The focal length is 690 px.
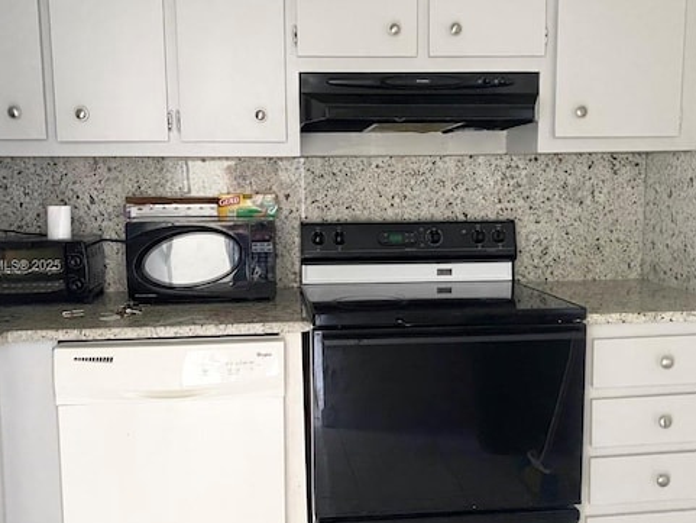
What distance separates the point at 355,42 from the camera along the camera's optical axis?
2.11 meters

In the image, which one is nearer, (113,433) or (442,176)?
(113,433)

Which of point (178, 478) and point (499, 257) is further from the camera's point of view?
point (499, 257)

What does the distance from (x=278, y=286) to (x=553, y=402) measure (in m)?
1.03

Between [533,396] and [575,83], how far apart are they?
100 centimetres

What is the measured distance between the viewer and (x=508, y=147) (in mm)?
2496

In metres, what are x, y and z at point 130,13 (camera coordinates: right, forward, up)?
(-0.64, 2.04, 0.73)

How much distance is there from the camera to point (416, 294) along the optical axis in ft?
7.09

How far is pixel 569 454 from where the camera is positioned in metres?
1.98

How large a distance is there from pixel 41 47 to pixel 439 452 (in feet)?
5.42

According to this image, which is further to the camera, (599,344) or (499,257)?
(499,257)

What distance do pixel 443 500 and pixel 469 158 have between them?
47.3 inches

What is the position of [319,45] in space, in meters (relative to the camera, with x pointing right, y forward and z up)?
(-0.09, 2.10, 0.65)

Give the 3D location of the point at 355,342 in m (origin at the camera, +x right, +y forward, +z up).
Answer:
(0.02, 1.88, -0.22)

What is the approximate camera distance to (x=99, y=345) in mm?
1840

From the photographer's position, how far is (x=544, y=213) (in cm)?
256

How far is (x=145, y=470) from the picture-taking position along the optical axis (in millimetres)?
1853

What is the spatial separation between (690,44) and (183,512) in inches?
83.0

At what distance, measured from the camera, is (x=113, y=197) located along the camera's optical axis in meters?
2.37

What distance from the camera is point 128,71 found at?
2.06 metres

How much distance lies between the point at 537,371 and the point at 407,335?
0.39 m
